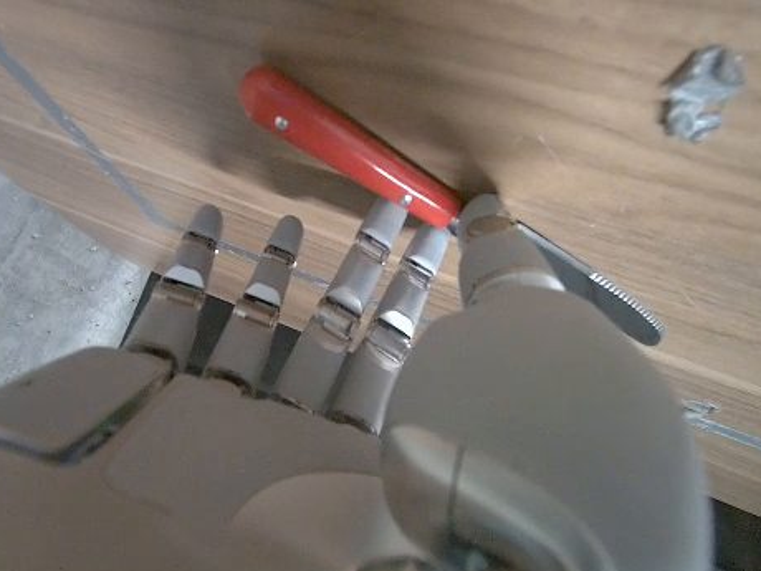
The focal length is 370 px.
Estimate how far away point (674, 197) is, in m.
0.108
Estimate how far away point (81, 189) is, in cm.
33.9
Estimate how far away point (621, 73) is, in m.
0.084
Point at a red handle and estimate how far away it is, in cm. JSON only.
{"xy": [282, 106], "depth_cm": 12.1}
